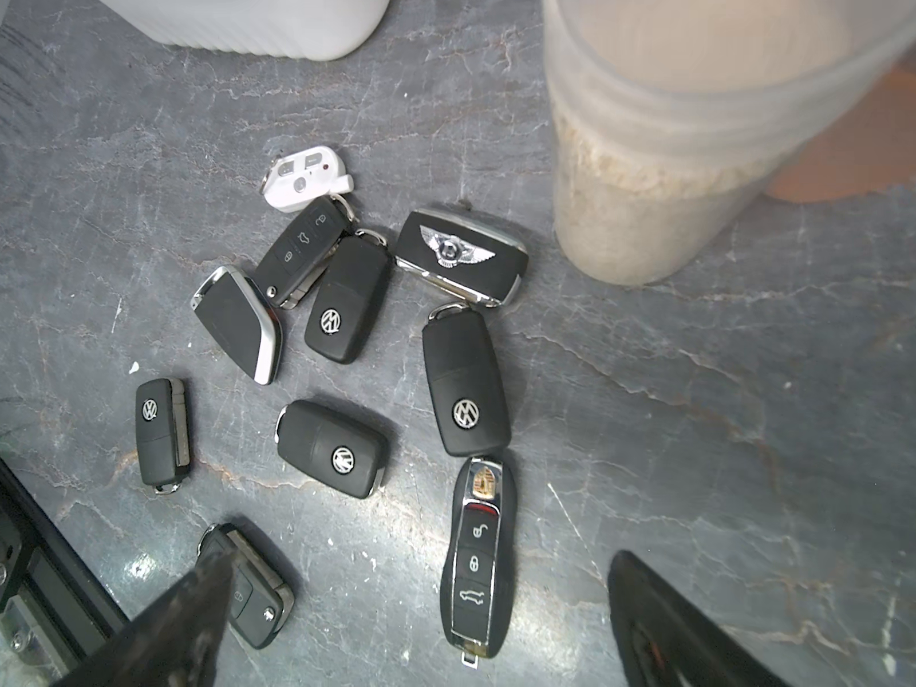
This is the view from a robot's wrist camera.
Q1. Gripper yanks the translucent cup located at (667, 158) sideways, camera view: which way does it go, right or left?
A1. left

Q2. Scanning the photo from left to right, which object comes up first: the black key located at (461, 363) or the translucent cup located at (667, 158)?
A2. the black key

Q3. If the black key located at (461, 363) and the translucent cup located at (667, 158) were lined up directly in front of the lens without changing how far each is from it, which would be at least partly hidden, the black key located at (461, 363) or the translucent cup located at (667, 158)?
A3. the black key

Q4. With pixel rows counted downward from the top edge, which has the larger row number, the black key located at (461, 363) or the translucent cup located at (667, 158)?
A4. the black key

